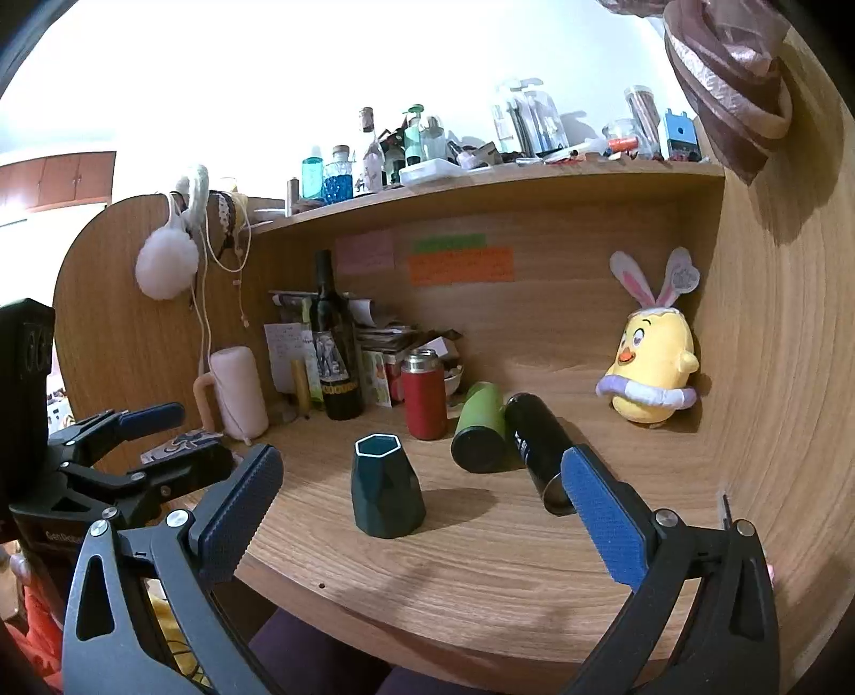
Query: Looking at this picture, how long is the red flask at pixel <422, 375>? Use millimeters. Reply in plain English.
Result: The maximum extent of the red flask at pixel <422, 375> is roughly 134 millimeters.
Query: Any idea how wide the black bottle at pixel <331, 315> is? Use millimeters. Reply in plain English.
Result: A gripper closing on the black bottle at pixel <331, 315> needs an opening of about 70 millimeters.
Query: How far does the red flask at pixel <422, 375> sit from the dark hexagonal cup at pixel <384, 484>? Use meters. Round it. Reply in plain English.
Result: The straight-line distance between the dark hexagonal cup at pixel <384, 484> and the red flask at pixel <422, 375> is 0.20 meters.
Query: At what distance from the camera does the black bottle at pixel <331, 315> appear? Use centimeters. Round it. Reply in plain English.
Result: The depth of the black bottle at pixel <331, 315> is 53 centimeters.
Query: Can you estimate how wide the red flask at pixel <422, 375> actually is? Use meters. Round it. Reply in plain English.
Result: The physical width of the red flask at pixel <422, 375> comes out to 0.06 meters.
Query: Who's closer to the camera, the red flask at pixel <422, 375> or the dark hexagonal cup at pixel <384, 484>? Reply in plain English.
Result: Between the red flask at pixel <422, 375> and the dark hexagonal cup at pixel <384, 484>, the one that comes first in depth is the dark hexagonal cup.
